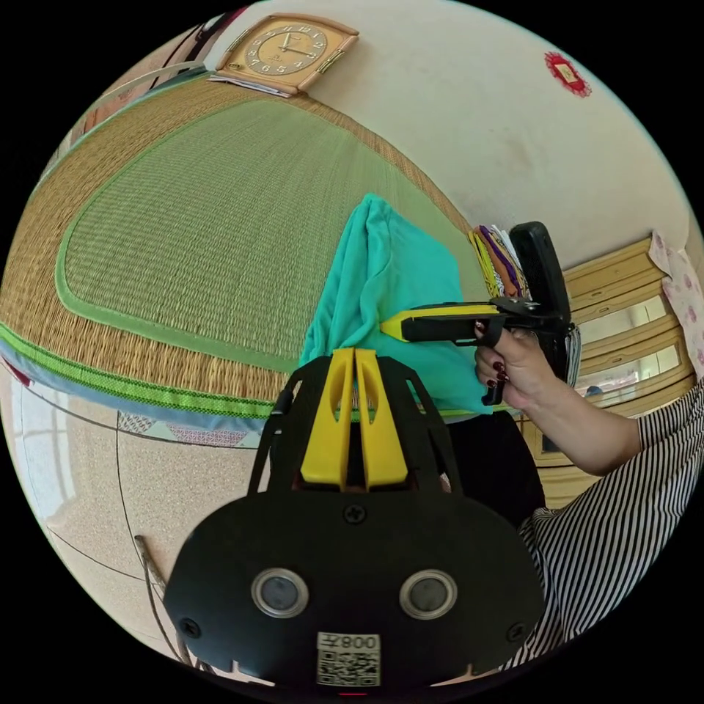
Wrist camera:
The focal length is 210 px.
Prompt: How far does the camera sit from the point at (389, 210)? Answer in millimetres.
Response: Around 327 millimetres.

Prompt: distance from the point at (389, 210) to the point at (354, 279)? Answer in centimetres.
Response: About 20.9 centimetres, straight-line.

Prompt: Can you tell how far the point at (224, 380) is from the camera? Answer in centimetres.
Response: Looks like 15.9 centimetres.

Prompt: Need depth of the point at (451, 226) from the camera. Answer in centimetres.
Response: Maybe 70.7 centimetres.

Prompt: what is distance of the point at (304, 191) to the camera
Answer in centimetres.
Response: Around 27.3 centimetres.

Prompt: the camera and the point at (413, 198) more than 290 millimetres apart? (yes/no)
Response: yes

